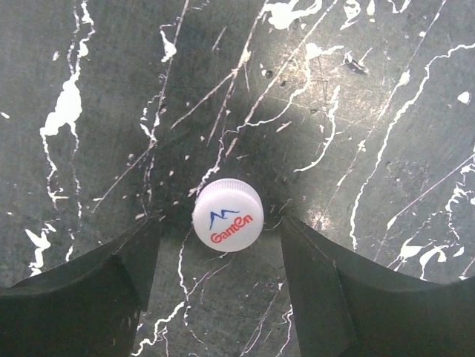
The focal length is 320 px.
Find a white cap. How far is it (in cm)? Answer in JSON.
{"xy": [228, 217], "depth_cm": 14.1}
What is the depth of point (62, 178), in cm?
15.1
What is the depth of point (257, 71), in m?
0.131
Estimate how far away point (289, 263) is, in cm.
13.1
